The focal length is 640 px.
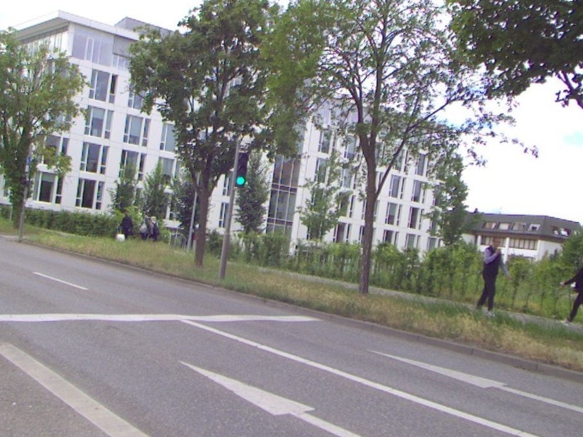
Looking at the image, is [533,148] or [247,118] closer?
[533,148]

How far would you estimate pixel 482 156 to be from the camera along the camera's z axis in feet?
50.2

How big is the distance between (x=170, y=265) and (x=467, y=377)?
13734mm

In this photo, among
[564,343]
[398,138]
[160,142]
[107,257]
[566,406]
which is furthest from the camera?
[160,142]

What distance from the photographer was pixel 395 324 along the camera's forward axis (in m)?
11.4

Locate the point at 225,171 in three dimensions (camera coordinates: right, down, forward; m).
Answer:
(-2.12, -1.41, 20.33)

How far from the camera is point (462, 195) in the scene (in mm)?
28275

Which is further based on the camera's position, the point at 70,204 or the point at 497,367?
the point at 70,204

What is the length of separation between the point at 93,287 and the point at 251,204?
25.2 metres

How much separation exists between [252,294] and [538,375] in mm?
6931

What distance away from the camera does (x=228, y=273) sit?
19762 mm

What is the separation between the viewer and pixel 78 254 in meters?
22.0

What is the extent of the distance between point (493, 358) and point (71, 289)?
820 centimetres

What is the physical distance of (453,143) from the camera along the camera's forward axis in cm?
1500

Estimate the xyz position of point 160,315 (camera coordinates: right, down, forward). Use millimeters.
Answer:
(-2158, 1536, 10303)

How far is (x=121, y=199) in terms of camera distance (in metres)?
59.2

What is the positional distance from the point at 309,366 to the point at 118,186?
5438 centimetres

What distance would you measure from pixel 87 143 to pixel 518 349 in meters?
59.0

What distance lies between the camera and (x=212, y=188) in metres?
20.8

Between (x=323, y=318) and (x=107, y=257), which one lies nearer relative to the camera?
(x=323, y=318)

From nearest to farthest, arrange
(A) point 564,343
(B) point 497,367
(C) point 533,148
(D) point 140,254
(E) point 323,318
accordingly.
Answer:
(B) point 497,367
(A) point 564,343
(E) point 323,318
(C) point 533,148
(D) point 140,254

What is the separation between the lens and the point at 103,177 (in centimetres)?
6412

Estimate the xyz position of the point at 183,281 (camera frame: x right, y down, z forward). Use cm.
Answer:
(-279, 158, 1625)
